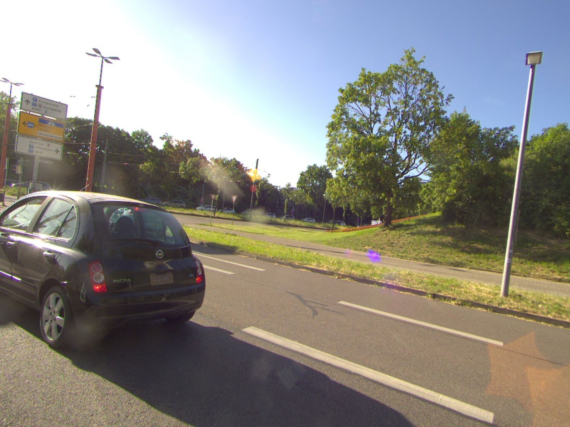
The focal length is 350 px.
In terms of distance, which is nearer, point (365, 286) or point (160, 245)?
point (160, 245)

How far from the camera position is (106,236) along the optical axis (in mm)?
3625

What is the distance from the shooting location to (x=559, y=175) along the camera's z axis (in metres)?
18.5

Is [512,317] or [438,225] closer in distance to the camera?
[512,317]

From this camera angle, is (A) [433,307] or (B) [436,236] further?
(B) [436,236]

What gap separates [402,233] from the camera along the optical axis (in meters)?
22.1

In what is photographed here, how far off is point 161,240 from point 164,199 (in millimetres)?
74090

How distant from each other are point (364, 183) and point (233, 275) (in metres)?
13.1

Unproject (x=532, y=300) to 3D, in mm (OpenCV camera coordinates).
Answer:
(6304, 2150, 8658)

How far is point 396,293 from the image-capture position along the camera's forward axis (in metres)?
9.16

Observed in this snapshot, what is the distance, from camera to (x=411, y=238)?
67.6ft

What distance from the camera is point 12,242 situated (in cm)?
425

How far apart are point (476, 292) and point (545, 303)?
5.17 ft

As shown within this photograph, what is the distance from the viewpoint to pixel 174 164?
76.9m

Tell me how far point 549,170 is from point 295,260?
15303 mm

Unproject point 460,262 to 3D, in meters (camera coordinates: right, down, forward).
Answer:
(8.04, 2.17, 15.73)

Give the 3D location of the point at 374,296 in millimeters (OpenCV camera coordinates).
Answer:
(2178, 1942, 8416)

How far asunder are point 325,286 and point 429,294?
2805mm

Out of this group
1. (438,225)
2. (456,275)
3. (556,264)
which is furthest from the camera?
(438,225)

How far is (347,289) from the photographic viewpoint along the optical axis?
8867 mm

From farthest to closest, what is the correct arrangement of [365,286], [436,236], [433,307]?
[436,236], [365,286], [433,307]

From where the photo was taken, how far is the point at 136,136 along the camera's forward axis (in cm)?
7401

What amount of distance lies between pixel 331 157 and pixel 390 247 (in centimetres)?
702
